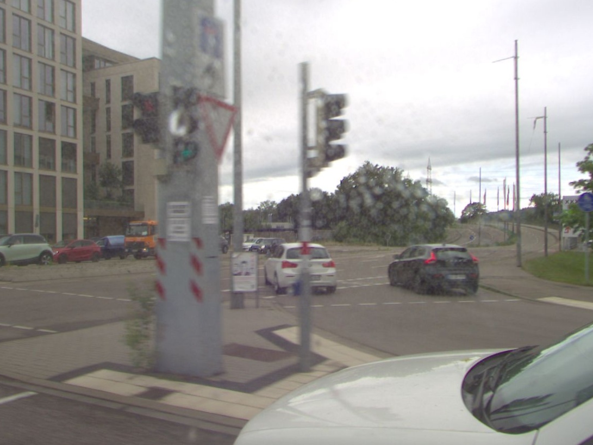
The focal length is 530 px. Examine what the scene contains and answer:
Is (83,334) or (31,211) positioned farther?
(31,211)

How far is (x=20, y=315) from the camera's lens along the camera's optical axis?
1052cm

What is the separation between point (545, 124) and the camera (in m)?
43.0

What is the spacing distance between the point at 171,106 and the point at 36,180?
50.8 metres

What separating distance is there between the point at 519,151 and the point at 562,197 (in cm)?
3340

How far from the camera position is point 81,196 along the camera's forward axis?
182 ft

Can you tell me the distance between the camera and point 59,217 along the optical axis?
52.8 meters

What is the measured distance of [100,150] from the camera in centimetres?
7055

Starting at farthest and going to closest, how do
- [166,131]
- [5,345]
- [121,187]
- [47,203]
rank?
[121,187]
[47,203]
[5,345]
[166,131]

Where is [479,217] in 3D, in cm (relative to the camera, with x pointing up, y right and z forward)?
(70, 2720, 8140)

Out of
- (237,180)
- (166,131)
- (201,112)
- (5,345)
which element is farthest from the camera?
(237,180)

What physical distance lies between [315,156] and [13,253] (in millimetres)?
22307

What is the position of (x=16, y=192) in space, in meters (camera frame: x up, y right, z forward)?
(2.66, -26.08, 48.43)

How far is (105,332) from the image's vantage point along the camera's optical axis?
8664 mm

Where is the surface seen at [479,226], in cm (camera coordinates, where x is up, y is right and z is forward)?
(-59, 2721, 8133)

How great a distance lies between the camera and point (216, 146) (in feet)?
19.9

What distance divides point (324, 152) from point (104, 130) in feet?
231

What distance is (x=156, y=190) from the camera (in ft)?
218

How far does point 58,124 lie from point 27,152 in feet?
14.6

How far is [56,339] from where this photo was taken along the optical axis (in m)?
8.00

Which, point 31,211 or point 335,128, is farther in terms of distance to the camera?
point 31,211

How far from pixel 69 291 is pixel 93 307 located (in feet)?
12.0

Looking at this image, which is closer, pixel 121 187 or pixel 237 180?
pixel 237 180
